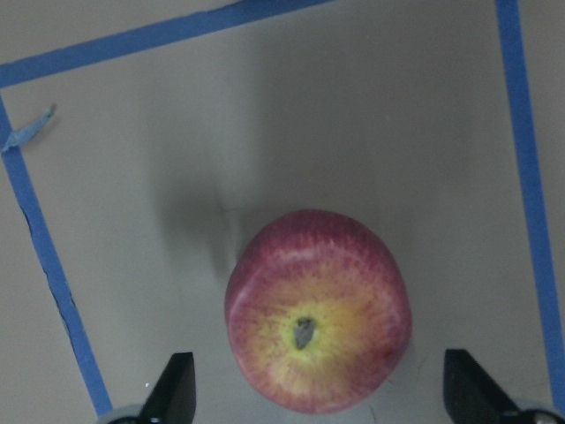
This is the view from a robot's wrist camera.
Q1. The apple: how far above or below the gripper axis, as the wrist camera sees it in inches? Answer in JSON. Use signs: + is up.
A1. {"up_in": 0.8}

